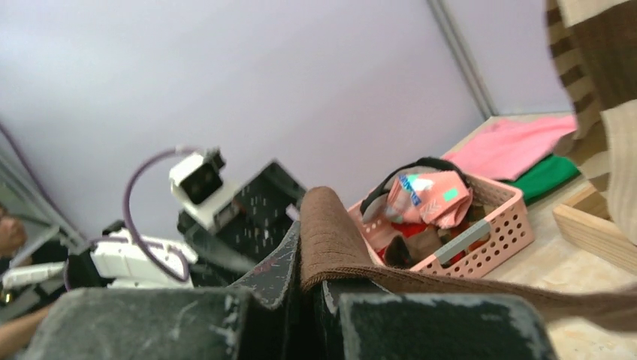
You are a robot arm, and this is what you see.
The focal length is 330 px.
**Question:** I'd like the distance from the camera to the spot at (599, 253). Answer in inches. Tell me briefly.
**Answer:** The camera sees the spot at (599, 253) at a depth of 14.6 inches.

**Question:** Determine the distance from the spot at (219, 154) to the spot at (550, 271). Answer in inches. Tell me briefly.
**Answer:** The estimated distance from the spot at (550, 271) to the spot at (219, 154) is 16.5 inches.

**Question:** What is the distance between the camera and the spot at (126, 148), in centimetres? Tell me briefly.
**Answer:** Looking through the camera, the spot at (126, 148) is about 70.7 centimetres away.

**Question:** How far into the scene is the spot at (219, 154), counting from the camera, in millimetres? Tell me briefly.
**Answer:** Relative to the camera, the spot at (219, 154) sits at a depth of 340 millimetres.

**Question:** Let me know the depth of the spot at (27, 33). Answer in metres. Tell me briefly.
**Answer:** The spot at (27, 33) appears at a camera distance of 0.637 metres.

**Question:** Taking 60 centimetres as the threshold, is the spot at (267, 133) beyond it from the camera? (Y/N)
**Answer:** Y

